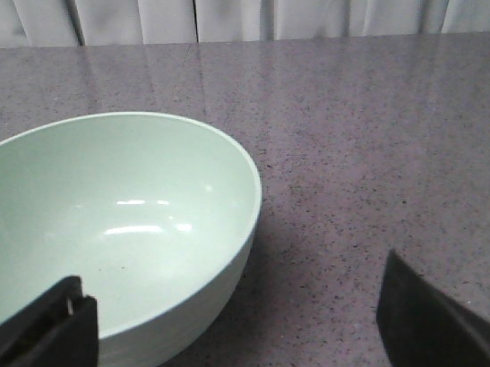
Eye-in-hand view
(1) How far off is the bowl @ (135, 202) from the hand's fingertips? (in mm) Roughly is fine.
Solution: 251 mm
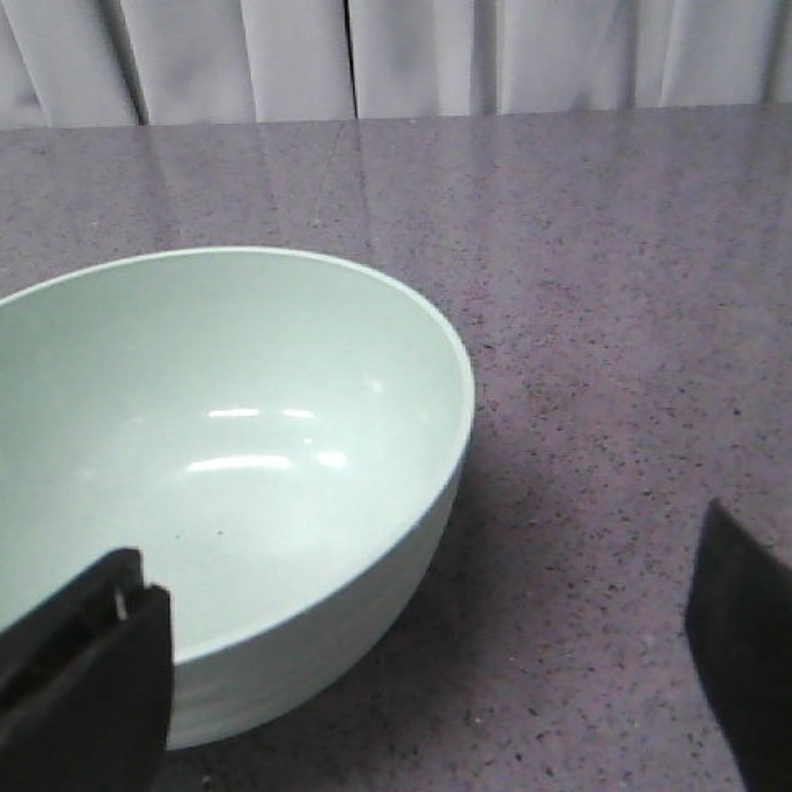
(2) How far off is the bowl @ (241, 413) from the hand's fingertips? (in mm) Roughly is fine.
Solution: 252 mm
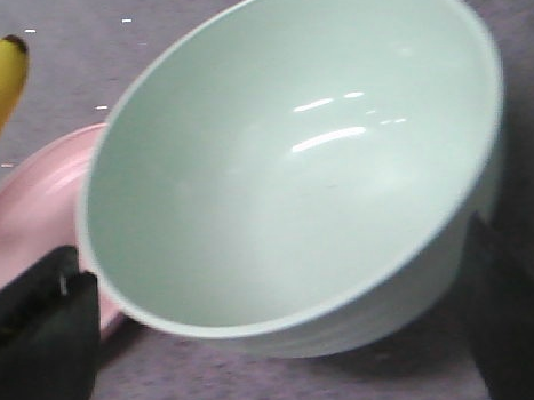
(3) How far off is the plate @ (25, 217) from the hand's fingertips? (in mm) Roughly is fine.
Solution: 381 mm
